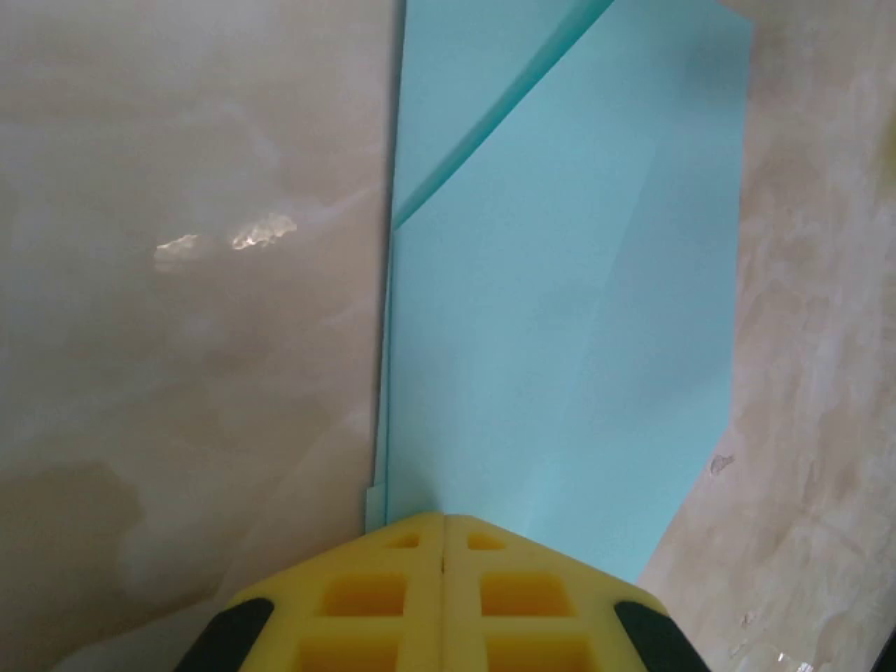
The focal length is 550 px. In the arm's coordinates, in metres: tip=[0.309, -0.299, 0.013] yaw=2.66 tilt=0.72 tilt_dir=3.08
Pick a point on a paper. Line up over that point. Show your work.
Paper: at (562, 318)
Spot straight below the gripper: (437, 537)
Gap right in the picture: about 0.029 m
Gap up in the picture: about 0.035 m
Picture right, in the arm's axes = (cos(yaw), sin(yaw)) = (cos(2.66), sin(2.66)) = (-0.886, 0.463)
Picture up, in the arm's axes = (-sin(yaw), cos(yaw)) = (-0.463, -0.886)
Move = gap right * picture right + gap up * picture up = 0.029 * (-0.886, 0.463) + 0.035 * (-0.463, -0.886) = (-0.042, -0.018) m
New position = tip + move = (0.309, -0.299) + (-0.042, -0.018) = (0.267, -0.317) m
Distance to move = sqrt((-0.042)^2 + (-0.018)^2) = 0.046 m
Lined up before moving (within 0.02 m)? 0.046 >= 0.02, so no
